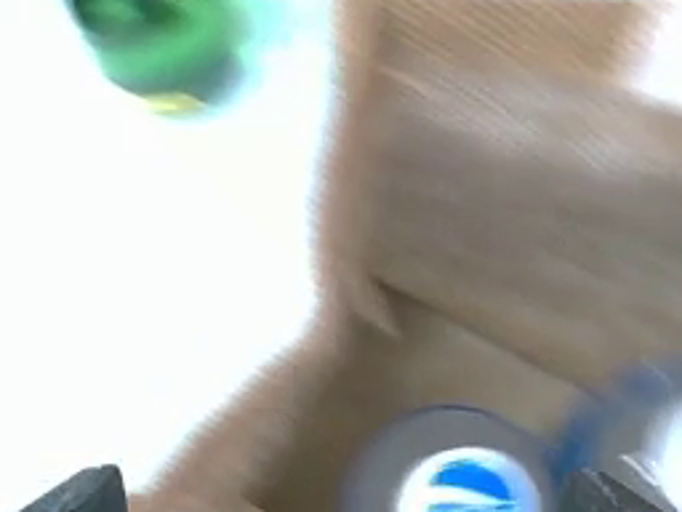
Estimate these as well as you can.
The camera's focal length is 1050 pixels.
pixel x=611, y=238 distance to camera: 34 centimetres.
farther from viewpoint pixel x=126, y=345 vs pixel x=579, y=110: Pixel x=126, y=345.
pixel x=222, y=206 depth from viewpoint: 48 centimetres.
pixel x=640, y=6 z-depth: 22 centimetres.
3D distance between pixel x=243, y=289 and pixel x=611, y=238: 18 centimetres.
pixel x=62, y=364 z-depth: 46 centimetres.
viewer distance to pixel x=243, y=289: 47 centimetres.
